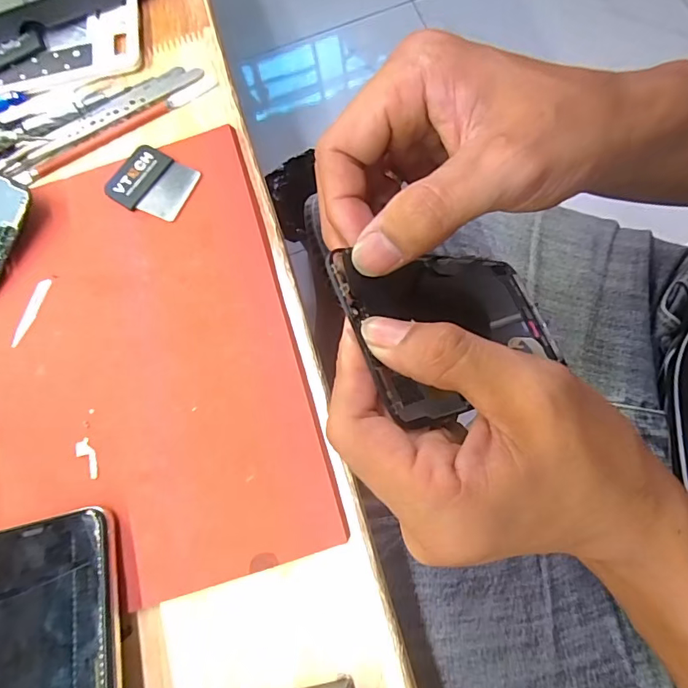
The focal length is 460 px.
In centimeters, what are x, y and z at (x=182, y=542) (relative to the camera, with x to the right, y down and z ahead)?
(-7.6, 9.3, 21.8)

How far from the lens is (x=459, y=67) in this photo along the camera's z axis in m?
0.159

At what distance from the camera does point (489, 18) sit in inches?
46.93

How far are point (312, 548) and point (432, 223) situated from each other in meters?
0.153

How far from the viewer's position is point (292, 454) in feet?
0.746

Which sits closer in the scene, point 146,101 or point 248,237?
point 248,237

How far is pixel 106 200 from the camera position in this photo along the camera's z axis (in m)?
0.274

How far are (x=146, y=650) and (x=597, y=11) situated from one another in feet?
5.035

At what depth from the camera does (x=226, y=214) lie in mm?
268

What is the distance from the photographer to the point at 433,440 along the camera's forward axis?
0.154 meters

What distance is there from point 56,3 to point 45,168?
0.380 ft

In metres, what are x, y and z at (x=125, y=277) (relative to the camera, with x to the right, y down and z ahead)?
(-0.124, -0.037, 0.262)

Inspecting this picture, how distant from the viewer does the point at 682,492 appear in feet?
0.520

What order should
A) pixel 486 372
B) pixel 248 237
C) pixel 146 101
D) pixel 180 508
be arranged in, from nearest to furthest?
pixel 486 372, pixel 180 508, pixel 248 237, pixel 146 101

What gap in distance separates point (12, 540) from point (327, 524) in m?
0.146

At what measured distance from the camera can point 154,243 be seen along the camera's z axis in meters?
0.266

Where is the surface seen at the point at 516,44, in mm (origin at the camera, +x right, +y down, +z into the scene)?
(447, -777, 1205)

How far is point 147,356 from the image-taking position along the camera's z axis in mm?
246

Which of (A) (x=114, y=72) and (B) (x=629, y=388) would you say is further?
(B) (x=629, y=388)

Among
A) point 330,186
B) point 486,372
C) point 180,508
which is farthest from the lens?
point 180,508

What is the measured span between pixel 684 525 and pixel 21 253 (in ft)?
1.112

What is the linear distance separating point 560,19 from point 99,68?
4.210ft

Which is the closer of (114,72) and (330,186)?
(330,186)
